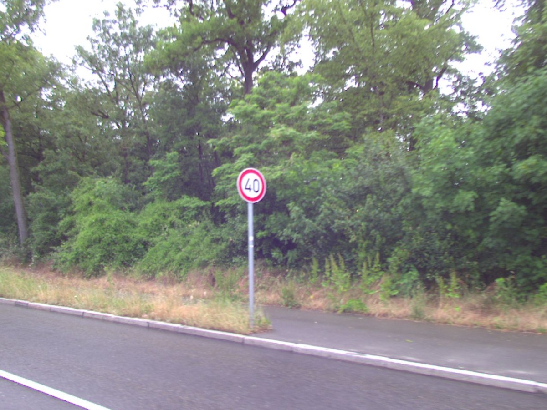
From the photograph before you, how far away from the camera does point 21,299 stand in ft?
37.7

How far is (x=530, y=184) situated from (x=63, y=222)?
63.5 feet

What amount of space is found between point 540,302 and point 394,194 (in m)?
4.61

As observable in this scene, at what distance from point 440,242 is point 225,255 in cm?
751

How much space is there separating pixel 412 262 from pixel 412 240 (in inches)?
22.4

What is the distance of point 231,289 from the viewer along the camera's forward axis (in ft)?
42.9

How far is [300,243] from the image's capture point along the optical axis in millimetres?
13505

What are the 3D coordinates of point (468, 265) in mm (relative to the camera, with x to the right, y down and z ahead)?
(4708, 1449, 11309)

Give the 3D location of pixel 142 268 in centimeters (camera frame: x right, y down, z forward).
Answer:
(-529, 250, 1793)

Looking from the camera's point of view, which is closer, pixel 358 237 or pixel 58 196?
pixel 358 237

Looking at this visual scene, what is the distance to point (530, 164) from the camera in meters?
9.72

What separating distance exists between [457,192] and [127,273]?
13.3 metres

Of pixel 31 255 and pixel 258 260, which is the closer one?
pixel 258 260

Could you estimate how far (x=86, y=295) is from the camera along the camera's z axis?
417 inches

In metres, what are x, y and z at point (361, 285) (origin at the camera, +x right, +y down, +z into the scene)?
(2.38, 2.12, 12.48)

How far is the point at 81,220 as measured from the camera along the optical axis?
68.0ft

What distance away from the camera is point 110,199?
809 inches

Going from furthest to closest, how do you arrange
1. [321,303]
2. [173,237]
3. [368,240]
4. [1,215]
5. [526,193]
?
[1,215] → [173,237] → [368,240] → [321,303] → [526,193]

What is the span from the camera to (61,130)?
25153mm

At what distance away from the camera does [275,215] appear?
13.8 meters

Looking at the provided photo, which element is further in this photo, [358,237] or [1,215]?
[1,215]

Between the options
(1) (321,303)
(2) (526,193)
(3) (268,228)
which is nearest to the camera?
(2) (526,193)

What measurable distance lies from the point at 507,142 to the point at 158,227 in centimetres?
1408
